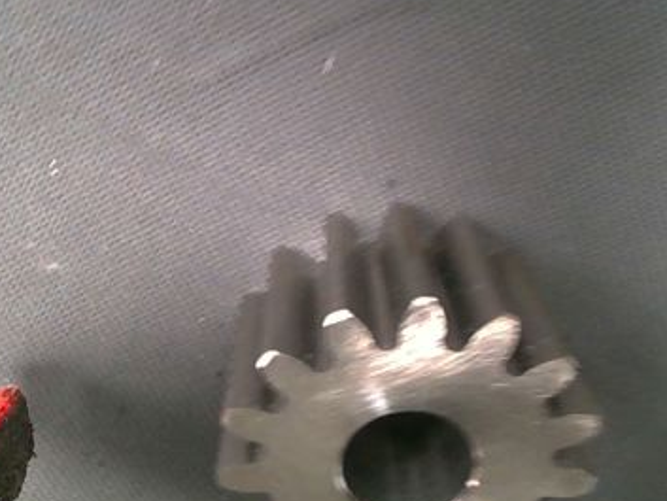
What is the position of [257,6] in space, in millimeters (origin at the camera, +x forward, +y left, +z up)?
(85, 9, 29)

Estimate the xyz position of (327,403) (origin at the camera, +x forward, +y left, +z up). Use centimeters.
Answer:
(8.1, 0.1, -1.7)

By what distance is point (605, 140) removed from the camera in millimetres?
94

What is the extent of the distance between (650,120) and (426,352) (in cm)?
4.4

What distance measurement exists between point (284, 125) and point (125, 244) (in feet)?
0.090

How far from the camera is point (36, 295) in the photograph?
0.330 feet

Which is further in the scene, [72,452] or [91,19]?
[72,452]

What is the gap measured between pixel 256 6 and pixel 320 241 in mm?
32

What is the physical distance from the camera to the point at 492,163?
0.095 meters

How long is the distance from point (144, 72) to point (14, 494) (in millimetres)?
54

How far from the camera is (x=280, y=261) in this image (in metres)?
0.099

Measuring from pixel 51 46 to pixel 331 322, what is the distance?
0.048m

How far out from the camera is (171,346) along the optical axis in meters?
0.105

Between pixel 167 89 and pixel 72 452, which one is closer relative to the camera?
pixel 167 89

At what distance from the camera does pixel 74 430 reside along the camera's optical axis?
0.362ft

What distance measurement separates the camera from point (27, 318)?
0.102 metres

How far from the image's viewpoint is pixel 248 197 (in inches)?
3.78

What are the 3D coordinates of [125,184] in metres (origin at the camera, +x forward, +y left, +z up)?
(0.095, 0.027, 0.009)

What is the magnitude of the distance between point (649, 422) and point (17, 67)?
0.104 m

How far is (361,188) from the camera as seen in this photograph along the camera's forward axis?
96mm

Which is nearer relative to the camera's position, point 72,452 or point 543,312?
point 543,312
